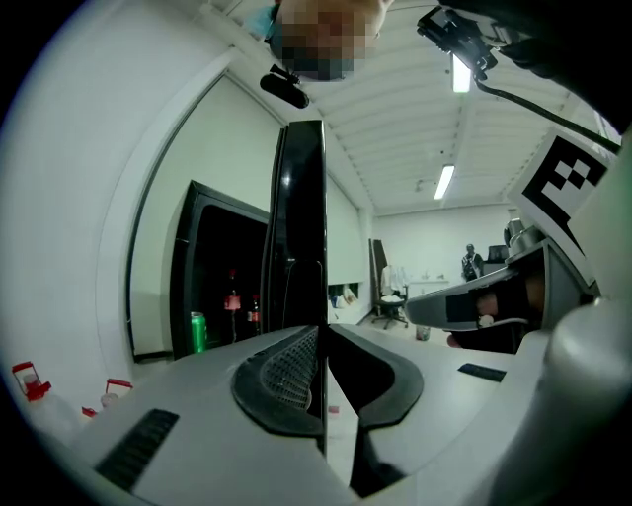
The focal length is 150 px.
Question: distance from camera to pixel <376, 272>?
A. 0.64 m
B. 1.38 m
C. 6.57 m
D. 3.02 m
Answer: D

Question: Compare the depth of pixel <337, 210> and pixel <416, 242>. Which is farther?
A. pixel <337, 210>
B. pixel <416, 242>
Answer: B

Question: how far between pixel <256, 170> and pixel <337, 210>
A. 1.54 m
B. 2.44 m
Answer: A

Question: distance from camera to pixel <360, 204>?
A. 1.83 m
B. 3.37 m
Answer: B

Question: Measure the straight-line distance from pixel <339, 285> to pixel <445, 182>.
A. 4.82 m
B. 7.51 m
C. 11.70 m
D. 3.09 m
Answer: D

